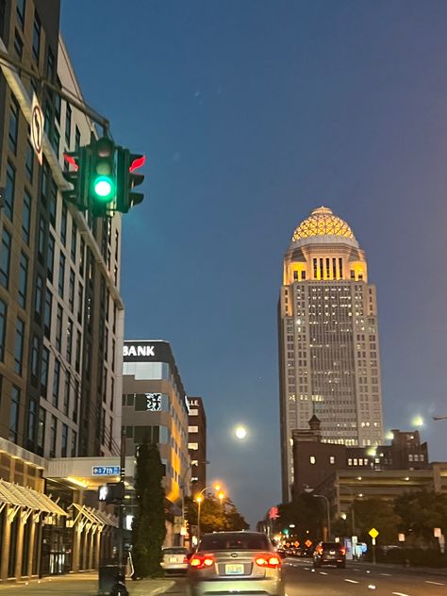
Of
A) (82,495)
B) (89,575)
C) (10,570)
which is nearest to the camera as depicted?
(10,570)

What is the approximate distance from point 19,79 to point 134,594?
88.5 feet

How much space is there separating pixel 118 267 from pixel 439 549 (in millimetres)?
37239

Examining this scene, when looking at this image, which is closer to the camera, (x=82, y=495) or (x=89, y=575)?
(x=89, y=575)

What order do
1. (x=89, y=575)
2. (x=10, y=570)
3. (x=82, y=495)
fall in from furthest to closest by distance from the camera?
(x=82, y=495)
(x=89, y=575)
(x=10, y=570)

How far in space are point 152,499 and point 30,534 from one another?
6.90 metres

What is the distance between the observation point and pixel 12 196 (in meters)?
39.6

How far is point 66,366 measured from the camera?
5212 centimetres

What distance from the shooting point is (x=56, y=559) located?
4706 cm

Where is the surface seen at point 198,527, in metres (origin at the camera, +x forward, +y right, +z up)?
(79.50, -2.48, -22.82)

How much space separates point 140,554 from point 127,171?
3002 centimetres

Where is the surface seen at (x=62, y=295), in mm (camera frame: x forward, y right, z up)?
(51625, -10374, 152)

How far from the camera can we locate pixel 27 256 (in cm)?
4194

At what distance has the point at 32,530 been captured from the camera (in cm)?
4066

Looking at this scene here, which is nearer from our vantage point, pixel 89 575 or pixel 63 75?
pixel 89 575

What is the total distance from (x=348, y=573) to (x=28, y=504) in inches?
643

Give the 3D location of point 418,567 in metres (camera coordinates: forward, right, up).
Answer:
(57.97, 14.11, -19.51)

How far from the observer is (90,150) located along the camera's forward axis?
1088cm

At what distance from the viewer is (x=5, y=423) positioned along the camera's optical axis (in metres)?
37.5

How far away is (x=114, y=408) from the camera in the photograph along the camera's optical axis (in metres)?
71.7

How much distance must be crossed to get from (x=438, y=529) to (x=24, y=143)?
38.9 meters

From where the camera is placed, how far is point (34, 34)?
149ft
